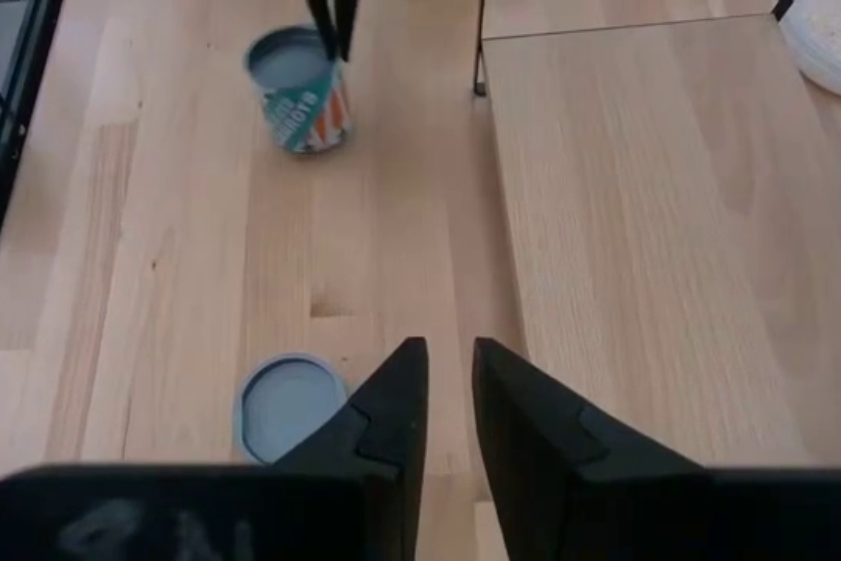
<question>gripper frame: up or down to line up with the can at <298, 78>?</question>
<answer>up</answer>
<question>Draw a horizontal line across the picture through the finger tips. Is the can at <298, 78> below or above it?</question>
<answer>above</answer>
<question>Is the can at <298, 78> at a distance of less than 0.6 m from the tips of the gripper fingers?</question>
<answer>yes</answer>
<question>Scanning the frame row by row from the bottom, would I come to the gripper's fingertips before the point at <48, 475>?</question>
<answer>no</answer>
